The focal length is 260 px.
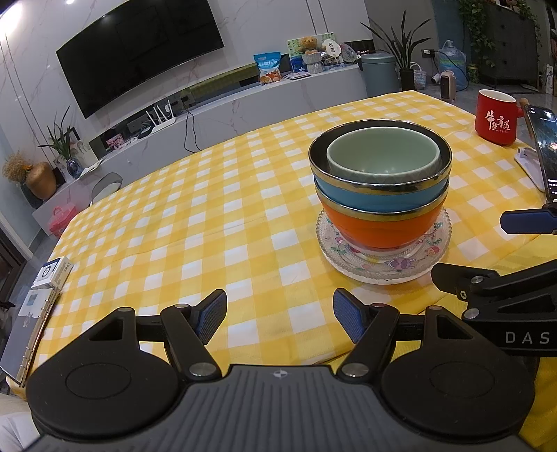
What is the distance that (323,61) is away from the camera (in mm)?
1599

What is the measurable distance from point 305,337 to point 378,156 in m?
0.180

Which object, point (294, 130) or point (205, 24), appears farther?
point (205, 24)

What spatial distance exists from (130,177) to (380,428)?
6.867ft

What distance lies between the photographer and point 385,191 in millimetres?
169

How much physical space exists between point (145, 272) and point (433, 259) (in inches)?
14.55

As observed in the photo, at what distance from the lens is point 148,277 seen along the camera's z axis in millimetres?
334

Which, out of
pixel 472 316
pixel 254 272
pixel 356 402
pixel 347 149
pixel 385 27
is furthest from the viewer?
pixel 385 27

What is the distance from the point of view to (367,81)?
5.030ft

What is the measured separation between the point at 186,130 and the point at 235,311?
1.686m

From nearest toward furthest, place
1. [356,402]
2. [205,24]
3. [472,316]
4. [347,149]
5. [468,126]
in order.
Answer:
[356,402]
[472,316]
[347,149]
[468,126]
[205,24]

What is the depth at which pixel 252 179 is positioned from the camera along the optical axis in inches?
17.66

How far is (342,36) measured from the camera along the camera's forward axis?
1.573 meters

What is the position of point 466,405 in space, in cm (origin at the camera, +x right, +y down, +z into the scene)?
(4.2, 3.9, 3.7)

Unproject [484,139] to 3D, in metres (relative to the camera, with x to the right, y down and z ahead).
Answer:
(0.391, -0.176, 0.357)

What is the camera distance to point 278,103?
1.642 meters

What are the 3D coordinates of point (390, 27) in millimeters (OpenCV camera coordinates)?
(894, -1653, 1466)

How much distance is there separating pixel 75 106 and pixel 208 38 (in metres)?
1.207

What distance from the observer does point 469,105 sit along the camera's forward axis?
54.82 inches

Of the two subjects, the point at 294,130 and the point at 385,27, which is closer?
the point at 294,130

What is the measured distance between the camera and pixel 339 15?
144.7 cm

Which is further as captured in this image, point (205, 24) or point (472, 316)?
point (205, 24)

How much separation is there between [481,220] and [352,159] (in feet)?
0.614
